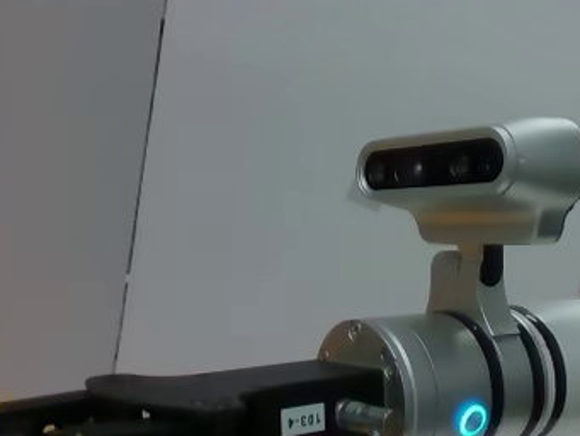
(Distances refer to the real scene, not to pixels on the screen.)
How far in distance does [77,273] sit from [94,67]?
0.537 ft

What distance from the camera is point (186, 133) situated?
0.907 m

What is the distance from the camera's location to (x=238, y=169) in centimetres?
89.1

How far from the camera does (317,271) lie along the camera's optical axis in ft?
2.836

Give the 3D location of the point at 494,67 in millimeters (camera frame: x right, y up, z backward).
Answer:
(166, 123, -836)

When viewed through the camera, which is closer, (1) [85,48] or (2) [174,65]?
(1) [85,48]

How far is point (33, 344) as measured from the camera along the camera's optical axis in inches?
30.58

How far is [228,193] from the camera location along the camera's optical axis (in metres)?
0.892

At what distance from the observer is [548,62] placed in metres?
0.824

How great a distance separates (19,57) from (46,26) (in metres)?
0.040

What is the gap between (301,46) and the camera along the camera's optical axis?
0.884m

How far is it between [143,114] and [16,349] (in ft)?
0.823

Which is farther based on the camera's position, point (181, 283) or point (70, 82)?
point (181, 283)

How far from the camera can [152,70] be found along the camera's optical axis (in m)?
0.921

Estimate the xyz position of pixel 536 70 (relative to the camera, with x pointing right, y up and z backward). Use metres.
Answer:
(0.198, 0.119, -0.826)

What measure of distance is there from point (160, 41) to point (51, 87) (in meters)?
0.177

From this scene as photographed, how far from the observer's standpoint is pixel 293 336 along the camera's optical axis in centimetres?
86.7

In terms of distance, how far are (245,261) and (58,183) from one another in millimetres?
177

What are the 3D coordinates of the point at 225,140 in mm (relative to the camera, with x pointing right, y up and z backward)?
(-56, 67, -897)

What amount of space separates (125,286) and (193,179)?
0.111 meters
